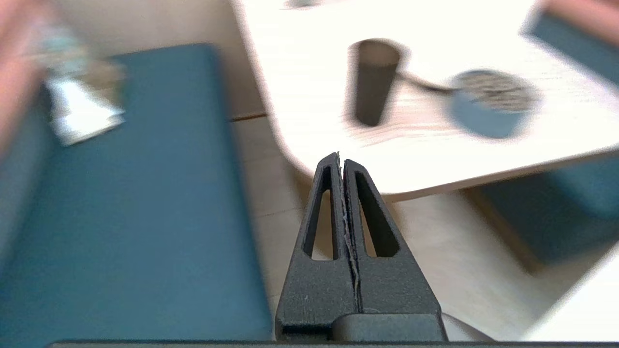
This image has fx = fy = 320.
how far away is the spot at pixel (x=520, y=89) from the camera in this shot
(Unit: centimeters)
50.7cm.

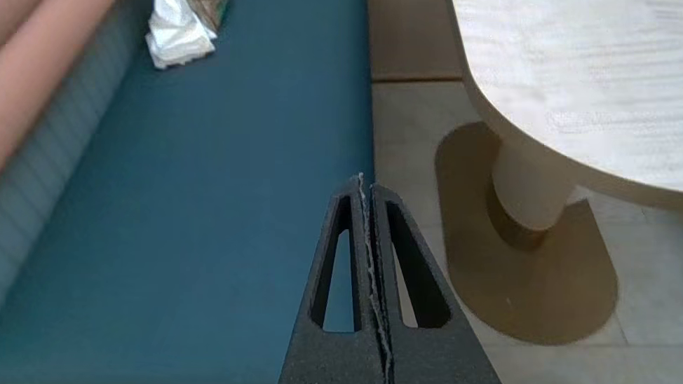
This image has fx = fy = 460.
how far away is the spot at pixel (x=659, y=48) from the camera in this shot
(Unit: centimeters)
42.2cm.

